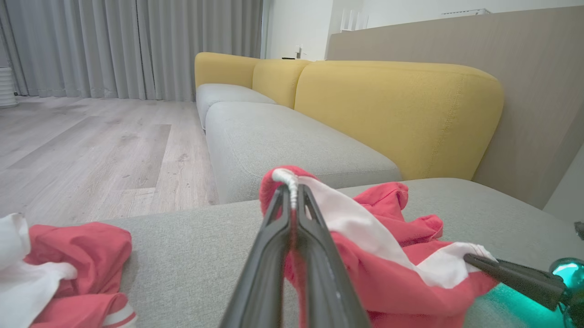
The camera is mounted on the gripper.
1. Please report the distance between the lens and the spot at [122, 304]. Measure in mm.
151mm.
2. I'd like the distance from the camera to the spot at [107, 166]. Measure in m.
1.188m.
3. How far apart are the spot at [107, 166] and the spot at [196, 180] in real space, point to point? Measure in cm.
51.1cm.
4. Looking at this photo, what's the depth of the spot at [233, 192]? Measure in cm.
60.5cm.
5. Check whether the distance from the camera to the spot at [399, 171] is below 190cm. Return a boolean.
True
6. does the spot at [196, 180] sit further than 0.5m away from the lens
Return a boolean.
True
